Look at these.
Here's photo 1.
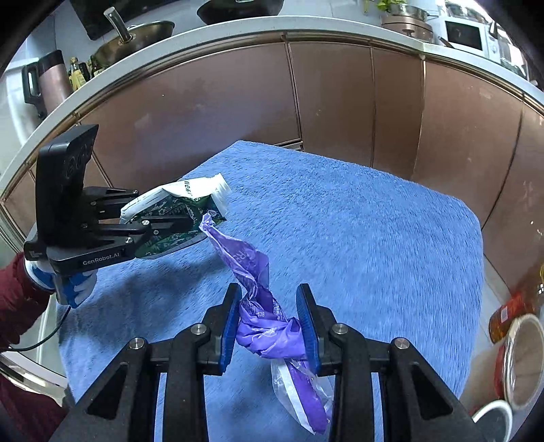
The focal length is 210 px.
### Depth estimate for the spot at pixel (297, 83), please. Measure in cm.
44.5 centimetres.

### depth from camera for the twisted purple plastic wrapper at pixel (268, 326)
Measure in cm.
9.0 centimetres.

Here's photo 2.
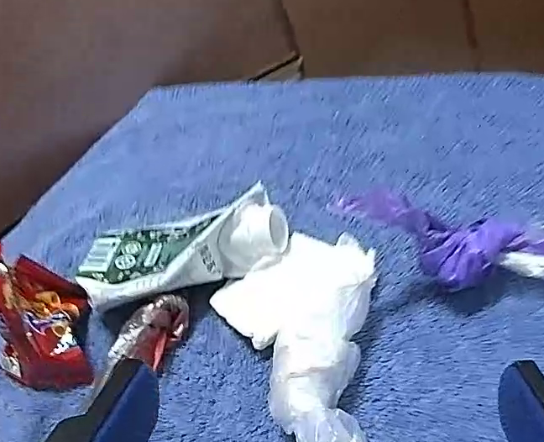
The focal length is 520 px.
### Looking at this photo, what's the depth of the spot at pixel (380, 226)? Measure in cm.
27.3 centimetres.

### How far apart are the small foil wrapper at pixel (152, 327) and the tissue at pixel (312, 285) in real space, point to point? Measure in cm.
8.2 centimetres.

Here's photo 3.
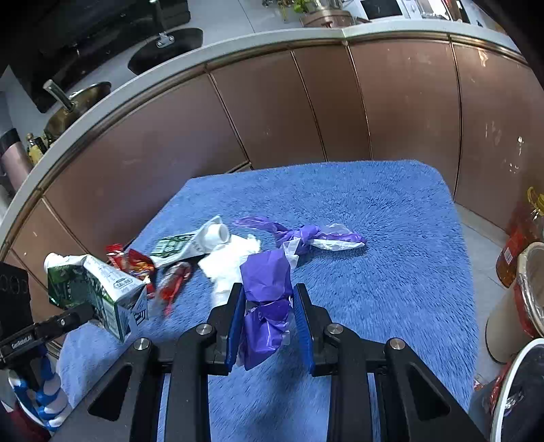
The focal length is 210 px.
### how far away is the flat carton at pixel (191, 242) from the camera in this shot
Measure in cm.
25.1 centimetres.

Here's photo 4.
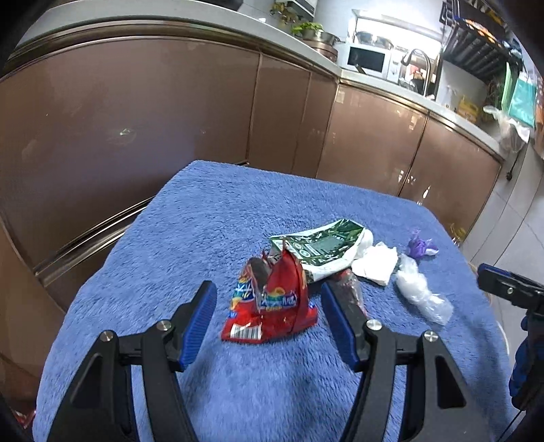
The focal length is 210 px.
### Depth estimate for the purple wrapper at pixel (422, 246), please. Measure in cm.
24.1 centimetres.

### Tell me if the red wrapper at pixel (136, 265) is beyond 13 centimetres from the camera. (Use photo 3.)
Yes.

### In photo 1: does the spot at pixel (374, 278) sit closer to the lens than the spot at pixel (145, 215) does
No.

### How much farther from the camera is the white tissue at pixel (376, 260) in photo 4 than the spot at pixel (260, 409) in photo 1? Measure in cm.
9.3 centimetres.

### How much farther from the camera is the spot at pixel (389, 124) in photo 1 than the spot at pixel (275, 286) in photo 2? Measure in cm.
35.2 centimetres.

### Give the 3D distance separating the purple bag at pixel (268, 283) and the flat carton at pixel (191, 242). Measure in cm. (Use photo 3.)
17.5 centimetres.

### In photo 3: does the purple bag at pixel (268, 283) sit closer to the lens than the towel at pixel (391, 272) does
Yes.

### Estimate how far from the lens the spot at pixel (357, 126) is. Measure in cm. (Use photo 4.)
82.7 centimetres.

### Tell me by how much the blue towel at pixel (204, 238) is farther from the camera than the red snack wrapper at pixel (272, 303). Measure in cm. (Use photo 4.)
10.3 centimetres.

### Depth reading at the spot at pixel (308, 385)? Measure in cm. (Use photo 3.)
12.5 centimetres.

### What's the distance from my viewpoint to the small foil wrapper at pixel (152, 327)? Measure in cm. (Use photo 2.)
25.0 centimetres.

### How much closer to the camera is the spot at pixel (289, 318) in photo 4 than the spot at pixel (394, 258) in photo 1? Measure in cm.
7.2 centimetres.

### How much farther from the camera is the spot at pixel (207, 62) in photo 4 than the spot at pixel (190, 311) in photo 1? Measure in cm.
6.0 centimetres.

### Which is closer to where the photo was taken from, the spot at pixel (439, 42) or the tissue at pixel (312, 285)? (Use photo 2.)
The tissue at pixel (312, 285).

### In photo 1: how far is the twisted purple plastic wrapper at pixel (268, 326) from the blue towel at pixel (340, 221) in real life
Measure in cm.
21.5 centimetres.

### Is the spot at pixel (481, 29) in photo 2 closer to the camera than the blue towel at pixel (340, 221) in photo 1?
No.

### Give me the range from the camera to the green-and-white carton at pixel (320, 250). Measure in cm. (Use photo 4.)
22.7 centimetres.

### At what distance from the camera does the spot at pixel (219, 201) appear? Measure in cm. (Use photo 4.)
30.2 centimetres.

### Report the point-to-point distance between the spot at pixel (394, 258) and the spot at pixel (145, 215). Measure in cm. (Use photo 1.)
27.5 centimetres.

